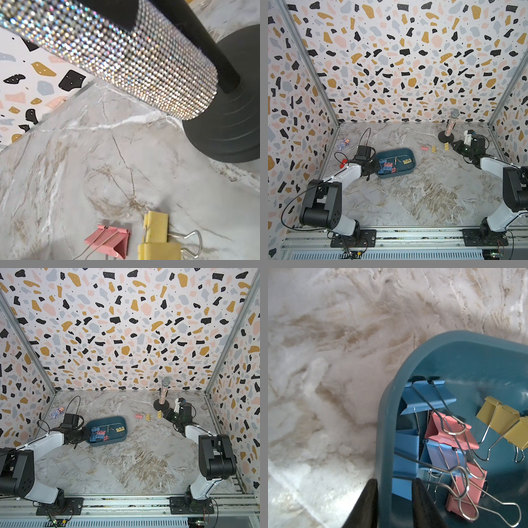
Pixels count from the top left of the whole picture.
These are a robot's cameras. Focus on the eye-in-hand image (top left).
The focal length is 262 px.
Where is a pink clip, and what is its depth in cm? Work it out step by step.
Location: (110, 241)
Edges: (104, 254), (108, 226)
Span in pixels = sqrt((108 - 104)^2 + (254 - 226)^2) = 28 px
Real span: about 3.0 cm
Depth = focal length * real span / span in pixels = 262 * 3.0 / 28 = 28.1 cm
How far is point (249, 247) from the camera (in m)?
0.189
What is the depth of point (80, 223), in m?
0.340
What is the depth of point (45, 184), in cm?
43.7
